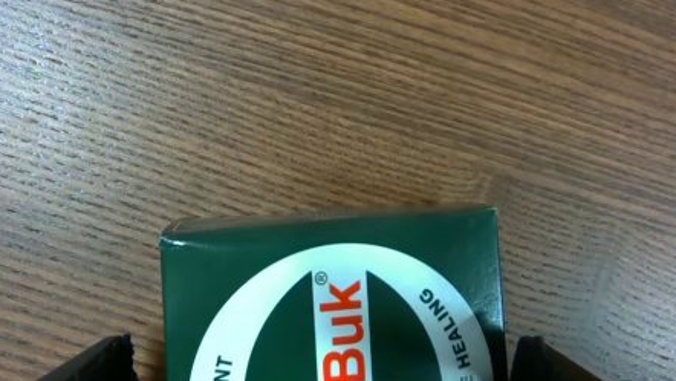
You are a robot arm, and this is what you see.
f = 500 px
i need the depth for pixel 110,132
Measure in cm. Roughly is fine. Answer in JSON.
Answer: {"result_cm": 11}
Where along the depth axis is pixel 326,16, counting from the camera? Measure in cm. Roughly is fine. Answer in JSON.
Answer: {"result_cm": 12}
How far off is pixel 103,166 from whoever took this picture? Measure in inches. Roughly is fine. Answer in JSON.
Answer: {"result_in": 4}
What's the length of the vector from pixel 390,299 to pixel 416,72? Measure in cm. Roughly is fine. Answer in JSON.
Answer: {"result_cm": 6}
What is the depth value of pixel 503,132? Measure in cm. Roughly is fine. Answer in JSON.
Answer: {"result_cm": 12}
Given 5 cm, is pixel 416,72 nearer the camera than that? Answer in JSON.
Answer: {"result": false}
